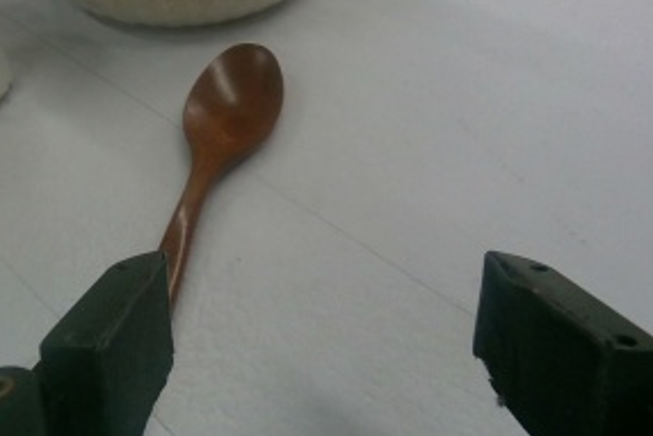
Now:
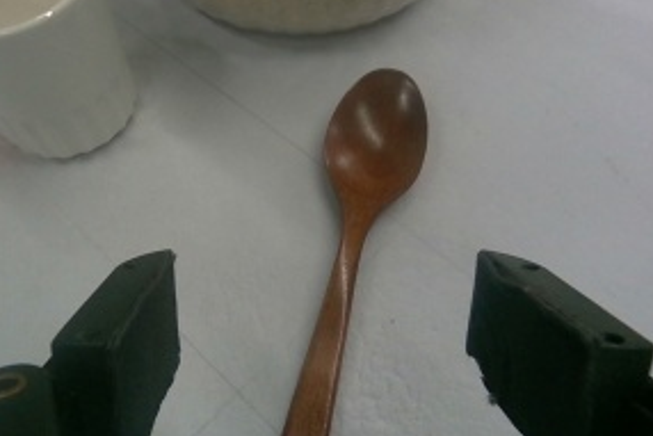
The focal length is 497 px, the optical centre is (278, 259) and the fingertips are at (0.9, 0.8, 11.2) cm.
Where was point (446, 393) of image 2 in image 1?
[288, 323]
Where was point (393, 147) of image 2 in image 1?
[247, 104]
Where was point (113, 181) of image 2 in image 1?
out of view
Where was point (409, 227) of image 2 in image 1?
[265, 178]
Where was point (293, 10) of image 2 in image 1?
out of view
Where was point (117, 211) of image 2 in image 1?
out of view
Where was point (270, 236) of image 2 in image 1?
[125, 189]
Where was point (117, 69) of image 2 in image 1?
out of view
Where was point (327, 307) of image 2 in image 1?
[165, 240]
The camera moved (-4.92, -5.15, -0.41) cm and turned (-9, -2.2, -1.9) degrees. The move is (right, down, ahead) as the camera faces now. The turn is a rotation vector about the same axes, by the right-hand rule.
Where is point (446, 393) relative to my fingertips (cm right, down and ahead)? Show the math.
Same point in image 1: (288, 323)
Lens distortion: small
With the camera's turn undone = (288, 323) rotated by (9, 2.2, 1.9) degrees = (306, 245)
Disparity in y = 245 - 393 = -148 px
Pixels from centre = 245 - 259 = -14 px
Depth = (focal length · move down - pixels from centre · move ahead) / disparity = (497 · (-5.15) - (-14) · (-0.41)) / (-148) = (-2559.55 - 5.74) / (-148) = -2565.29 / (-148) = 17.3 cm
Right of the camera = (x - centre x) · depth / focal length = (446 - 278) · 17.3 / 497 = 5.8 cm
Down from the camera = (y - centre y) · depth / focal length = (393 - 259) · 17.3 / 497 = 4.7 cm
Offset = (right, down, depth) - fingertips = (5.8, 4.7, 17.3) - (0.9, 0.8, 11.2) = (4.9, 3.9, 6.1) cm
If I closed now, would that point be between the fingertips? no
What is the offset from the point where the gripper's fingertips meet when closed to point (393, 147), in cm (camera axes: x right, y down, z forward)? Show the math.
Same point in image 1: (247, 104)
Lens distortion: small
With the camera's turn undone = (247, 104) rotated by (9, 2.2, 1.9) degrees = (272, 13)
Disparity in y = 13 - 147 = -134 px
Pixels from centre = 13 - 259 = -246 px
Depth = (focal length · move down - pixels from centre · move ahead) / disparity = (497 · (-5.15) - (-246) · (-0.41)) / (-134) = (-2559.55 - 100.86) / (-134) = -2660.41 / (-134) = 19.9 cm
Right of the camera = (x - centre x) · depth / focal length = (393 - 278) · 19.9 / 497 = 4.6 cm
Down from the camera = (y - centre y) · depth / focal length = (147 - 259) · 19.9 / 497 = -4.5 cm
Offset = (right, down, depth) - fingertips = (4.6, -4.5, 19.9) - (0.9, 0.8, 11.2) = (3.7, -5.3, 8.7) cm
If I closed now, would that point be between the fingertips? no
